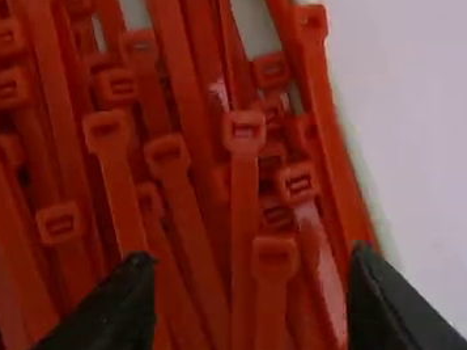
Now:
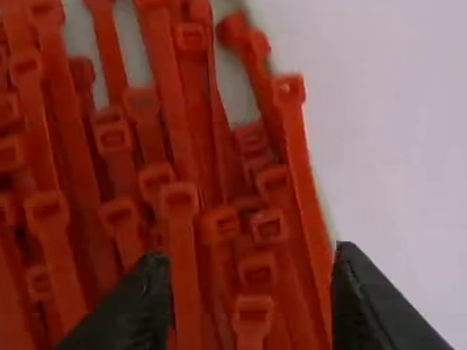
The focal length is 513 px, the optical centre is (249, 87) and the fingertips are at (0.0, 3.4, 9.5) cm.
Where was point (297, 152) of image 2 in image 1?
[320, 90]
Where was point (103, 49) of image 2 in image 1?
out of view
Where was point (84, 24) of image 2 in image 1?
out of view
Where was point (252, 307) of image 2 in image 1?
[272, 251]
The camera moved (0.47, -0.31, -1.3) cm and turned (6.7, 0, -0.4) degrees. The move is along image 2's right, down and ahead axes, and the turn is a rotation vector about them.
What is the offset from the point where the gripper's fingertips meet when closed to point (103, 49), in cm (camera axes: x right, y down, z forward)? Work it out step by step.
Same point in image 1: out of view, so can't triangulate
Depth ≈ 14.3 cm
Right of the camera = (x - centre x) · depth / focal length = (103 - 249) · 14.3 / 513 = -4.1 cm
Down from the camera = (y - centre y) · depth / focal length = (49 - 87) · 14.3 / 513 = -1.1 cm
Offset = (right, down, depth) - fingertips = (-4.1, -1.1, 14.3) - (0.0, 3.4, 9.5) = (-4.1, -4.5, 4.8) cm
Is that point where the fingertips would close? no
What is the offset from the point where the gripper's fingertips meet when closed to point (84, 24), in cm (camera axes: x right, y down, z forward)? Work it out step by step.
Same point in image 1: out of view, so can't triangulate
Depth ≈ 14.6 cm
Right of the camera = (x - centre x) · depth / focal length = (84 - 249) · 14.6 / 513 = -4.7 cm
Down from the camera = (y - centre y) · depth / focal length = (24 - 87) · 14.6 / 513 = -1.8 cm
Offset = (right, down, depth) - fingertips = (-4.7, -1.8, 14.6) - (0.0, 3.4, 9.5) = (-4.7, -5.2, 5.1) cm
Is that point where the fingertips would close? no
